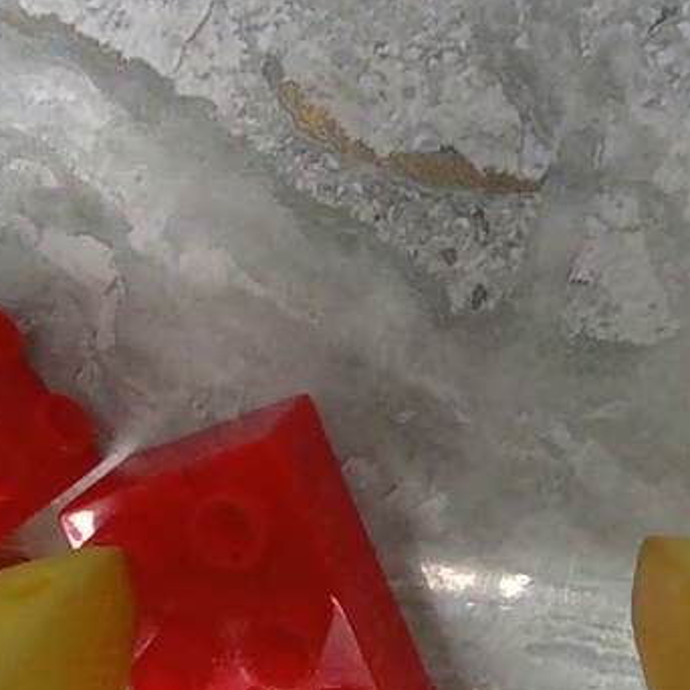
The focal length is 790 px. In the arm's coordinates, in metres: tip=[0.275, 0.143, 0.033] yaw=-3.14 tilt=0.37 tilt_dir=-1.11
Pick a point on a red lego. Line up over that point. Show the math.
Red lego: at (277, 656)
Going straight down, the gripper lands at: (407, 515)
Offset right in the image ≈ -0.014 m
Offset up in the image ≈ -0.011 m
Image right, in the arm's axes = (cos(yaw), sin(yaw)) = (cos(-3.14), sin(-3.14)) = (-1.000, -0.002)
Image up, in the arm's axes = (-sin(yaw), cos(yaw)) = (0.002, -1.000)
Move = offset right * image right + offset up * image up = -0.014 * (-1.000, -0.002) + (-0.011) * (0.002, -1.000) = (0.014, 0.011) m
New position = tip + move = (0.275, 0.143) + (0.014, 0.011) = (0.289, 0.154) m
Length of the move = sqrt(0.014^2 + 0.011^2) = 0.018 m
Lined up already (within 0.02 m)? 0.018 < 0.02, so yes
